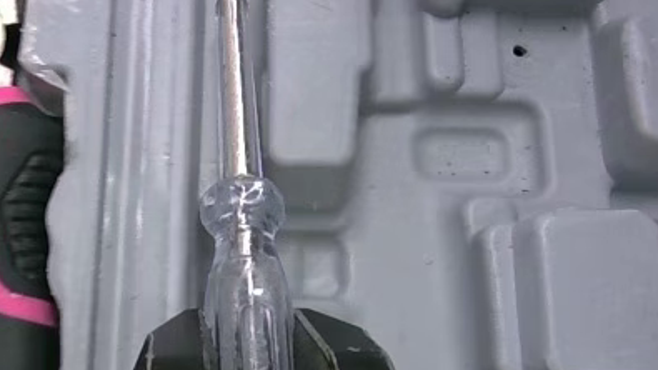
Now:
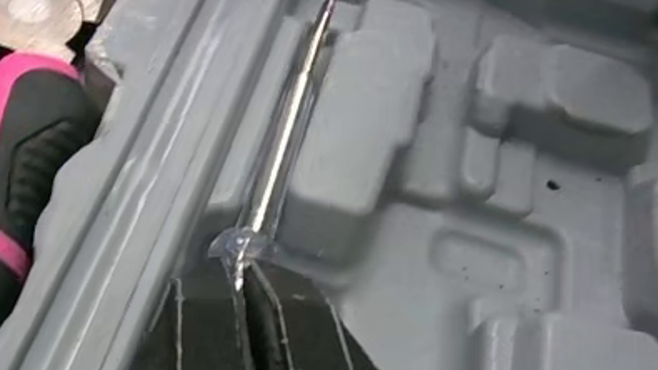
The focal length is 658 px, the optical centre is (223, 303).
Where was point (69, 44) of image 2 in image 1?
[1, 60]
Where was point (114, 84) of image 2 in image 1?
[62, 91]
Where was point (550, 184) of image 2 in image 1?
[516, 50]
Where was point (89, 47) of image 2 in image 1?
[22, 57]
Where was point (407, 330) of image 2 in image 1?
[411, 256]
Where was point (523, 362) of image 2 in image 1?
[524, 267]
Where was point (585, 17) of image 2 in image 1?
out of view
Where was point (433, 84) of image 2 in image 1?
out of view
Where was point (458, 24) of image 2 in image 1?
out of view
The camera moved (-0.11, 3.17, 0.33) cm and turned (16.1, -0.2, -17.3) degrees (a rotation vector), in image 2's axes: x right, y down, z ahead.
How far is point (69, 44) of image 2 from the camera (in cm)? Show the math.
Same point in image 1: (1, 60)
Lens distortion: small
Without the rotation = (1, 60) rotated by (-16.1, 0.2, 17.3) degrees = (69, 203)
Shift in y = 203 - 44 = 159 px
Pixels from centre = 203 - 303 = -100 px
Depth = (focal length * move down - pixels from centre * move ahead) / shift = (658 * 3.17 - (-100) * 0.33) / 159 = (2085.86 - (-33)) / 159 = 2118.86 / 159 = 13.3 cm
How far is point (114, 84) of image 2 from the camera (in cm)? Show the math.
Same point in image 1: (62, 91)
Lens distortion: small
Without the rotation = (62, 91) rotated by (-16.1, 0.2, 17.3) degrees = (113, 245)
Shift in y = 245 - 84 = 161 px
Pixels from centre = 245 - 303 = -58 px
Depth = (focal length * move down - pixels from centre * move ahead) / shift = (658 * 3.17 - (-58) * 0.33) / 161 = (2085.86 - (-19.14)) / 161 = 2105 / 161 = 13.1 cm
